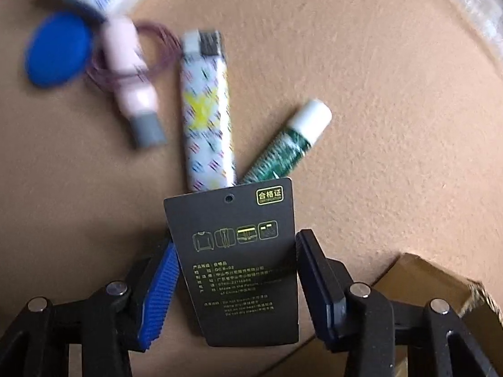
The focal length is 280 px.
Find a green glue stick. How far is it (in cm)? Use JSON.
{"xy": [286, 144], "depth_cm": 14.5}
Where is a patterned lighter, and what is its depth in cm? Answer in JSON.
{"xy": [207, 117], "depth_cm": 14.7}
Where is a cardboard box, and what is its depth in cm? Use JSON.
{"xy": [440, 285], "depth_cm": 10.2}
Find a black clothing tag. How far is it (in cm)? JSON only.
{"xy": [236, 257], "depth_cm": 10.5}
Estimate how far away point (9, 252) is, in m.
0.157
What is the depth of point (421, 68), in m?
0.157
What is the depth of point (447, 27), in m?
0.156
